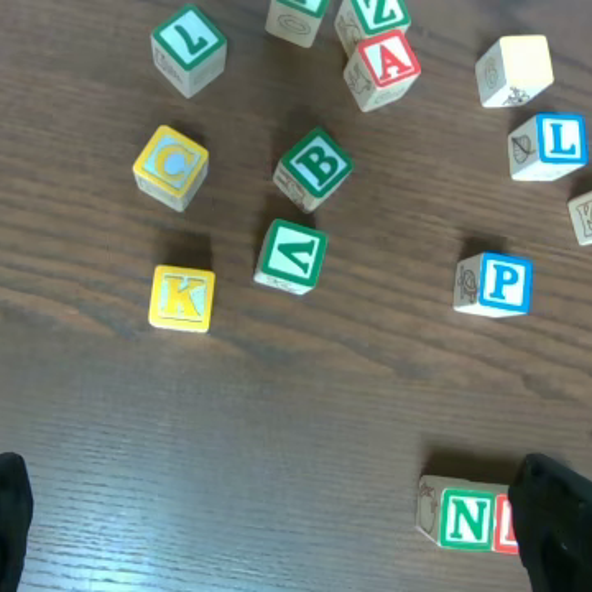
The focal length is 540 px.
<question>With x increasing toward the image's left edge, which of the yellow-topped cube at (x=185, y=286) or the wooden cube at (x=513, y=66) has the smaller x?
[A] the yellow-topped cube
[B] the wooden cube</question>
<answer>B</answer>
<question>In a mirror-image copy of this picture, where would the yellow-topped cube at (x=185, y=286) be relative to the wooden cube at (x=513, y=66): left or right?
[A] right
[B] left</question>
<answer>A</answer>
<question>If y increases upward from the bottom of the image, is the y of the yellow-topped cube at (x=185, y=286) minus the y of the wooden cube at (x=513, y=66) negative or positive?
[A] positive
[B] negative</question>
<answer>B</answer>
